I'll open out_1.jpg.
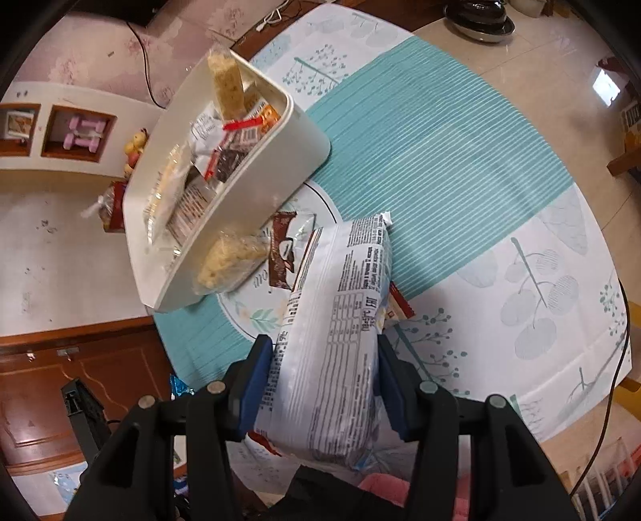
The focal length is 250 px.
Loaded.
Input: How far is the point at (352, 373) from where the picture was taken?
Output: The depth is 3.8 in.
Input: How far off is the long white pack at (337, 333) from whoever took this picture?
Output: 4.5 in.
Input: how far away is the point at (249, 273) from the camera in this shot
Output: Looks like 10.4 in.
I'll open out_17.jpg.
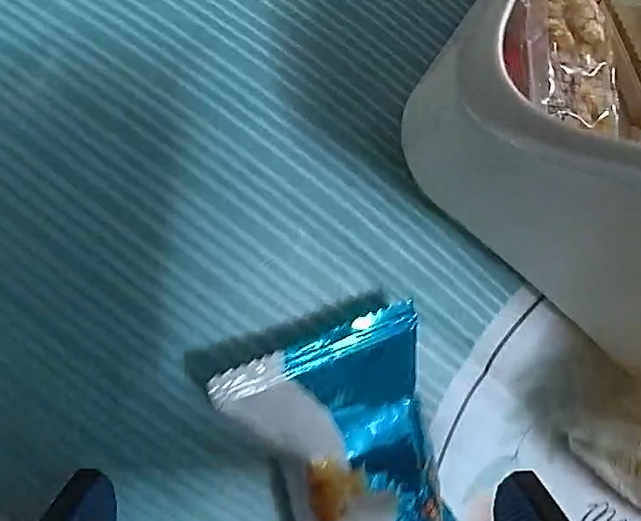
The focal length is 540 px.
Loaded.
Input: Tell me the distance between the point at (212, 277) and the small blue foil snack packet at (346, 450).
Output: 2.0 in
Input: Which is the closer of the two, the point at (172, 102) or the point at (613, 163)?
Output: Pretty sure it's the point at (613, 163).
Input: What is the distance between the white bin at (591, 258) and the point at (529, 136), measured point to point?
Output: Roughly 1.5 in.
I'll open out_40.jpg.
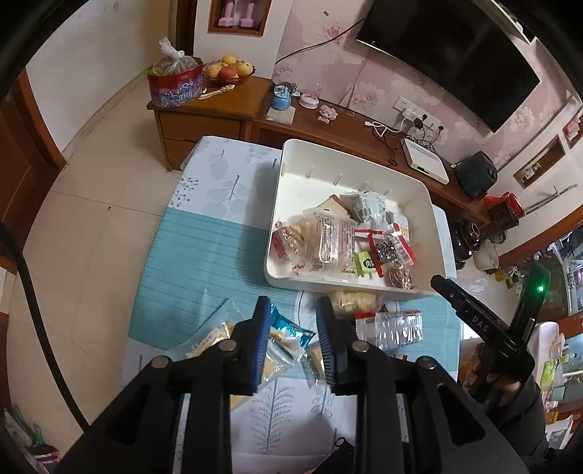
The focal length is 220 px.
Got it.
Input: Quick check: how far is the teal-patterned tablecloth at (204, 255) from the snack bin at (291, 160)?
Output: About 9.3 in.
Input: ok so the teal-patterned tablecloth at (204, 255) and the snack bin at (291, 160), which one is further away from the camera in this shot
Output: The snack bin is more distant.
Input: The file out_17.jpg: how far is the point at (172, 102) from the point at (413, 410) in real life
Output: Approximately 3.7 in.
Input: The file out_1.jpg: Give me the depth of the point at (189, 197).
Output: The camera is 10.2 in from the point at (189, 197).
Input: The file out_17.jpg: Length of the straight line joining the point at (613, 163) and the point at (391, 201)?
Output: Looks like 2.6 in.
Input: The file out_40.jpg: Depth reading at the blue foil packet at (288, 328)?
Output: It's about 12.3 in away.
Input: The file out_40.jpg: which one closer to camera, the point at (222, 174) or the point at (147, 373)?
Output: It looks like the point at (147, 373) is nearer.
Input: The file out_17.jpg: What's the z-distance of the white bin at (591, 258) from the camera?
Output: Its depth is about 4.1 in.
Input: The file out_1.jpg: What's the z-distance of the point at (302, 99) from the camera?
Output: Looks like 8.9 in.
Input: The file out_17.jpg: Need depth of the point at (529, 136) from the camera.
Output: Somewhere near 3.2 in.
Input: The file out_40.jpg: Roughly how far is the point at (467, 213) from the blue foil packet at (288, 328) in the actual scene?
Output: 62.4 in or so.
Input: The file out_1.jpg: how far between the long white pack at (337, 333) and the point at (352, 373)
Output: Roughly 0.9 in in a straight line.
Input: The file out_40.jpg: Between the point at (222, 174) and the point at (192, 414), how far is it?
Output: 16.5 in or so.
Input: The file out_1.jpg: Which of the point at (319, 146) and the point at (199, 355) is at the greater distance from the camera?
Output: Probably the point at (199, 355).
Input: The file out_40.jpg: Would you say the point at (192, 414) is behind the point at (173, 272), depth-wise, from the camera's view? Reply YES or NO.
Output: NO.
